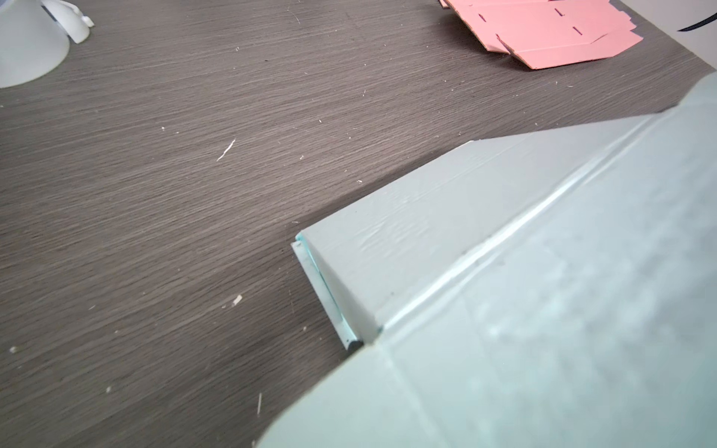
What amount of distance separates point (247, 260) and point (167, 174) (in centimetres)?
9.4

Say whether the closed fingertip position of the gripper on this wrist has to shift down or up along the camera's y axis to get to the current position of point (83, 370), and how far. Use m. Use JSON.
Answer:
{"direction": "down", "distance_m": 0.030}

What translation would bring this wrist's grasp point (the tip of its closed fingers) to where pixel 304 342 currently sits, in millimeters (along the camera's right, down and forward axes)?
(-39, 25, 64)

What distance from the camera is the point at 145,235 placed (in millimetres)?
172

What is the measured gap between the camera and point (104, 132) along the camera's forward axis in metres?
0.20

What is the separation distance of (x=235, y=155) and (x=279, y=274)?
104 mm

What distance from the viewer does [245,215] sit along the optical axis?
0.19 m

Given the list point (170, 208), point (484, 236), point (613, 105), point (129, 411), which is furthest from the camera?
point (613, 105)

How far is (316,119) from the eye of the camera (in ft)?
0.77

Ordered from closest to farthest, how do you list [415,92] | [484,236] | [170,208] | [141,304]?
[484,236] → [141,304] → [170,208] → [415,92]

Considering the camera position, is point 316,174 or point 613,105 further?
point 613,105

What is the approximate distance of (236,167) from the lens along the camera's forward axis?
0.666 feet

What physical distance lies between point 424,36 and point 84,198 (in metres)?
0.36

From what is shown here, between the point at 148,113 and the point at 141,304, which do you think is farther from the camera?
the point at 148,113

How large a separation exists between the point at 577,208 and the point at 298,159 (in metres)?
0.19

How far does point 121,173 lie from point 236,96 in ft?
0.35

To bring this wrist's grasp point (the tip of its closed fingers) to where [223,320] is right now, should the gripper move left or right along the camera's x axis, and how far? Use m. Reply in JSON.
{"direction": "left", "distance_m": 0.089}

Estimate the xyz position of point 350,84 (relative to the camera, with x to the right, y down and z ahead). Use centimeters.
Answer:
(-1.7, -12.5, 26.0)

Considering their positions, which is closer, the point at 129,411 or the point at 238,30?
the point at 129,411

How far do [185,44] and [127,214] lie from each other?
17.8cm

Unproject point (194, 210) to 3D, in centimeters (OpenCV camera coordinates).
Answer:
(-12.8, -0.2, 18.4)

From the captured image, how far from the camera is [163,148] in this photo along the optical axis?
7.94 inches

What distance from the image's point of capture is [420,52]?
298mm

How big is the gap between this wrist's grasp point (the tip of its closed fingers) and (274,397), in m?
0.09

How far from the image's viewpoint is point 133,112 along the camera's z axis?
0.696 ft

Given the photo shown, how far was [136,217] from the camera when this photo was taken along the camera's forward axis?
176 millimetres

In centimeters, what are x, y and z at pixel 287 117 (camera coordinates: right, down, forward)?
(-7.4, -8.2, 23.1)
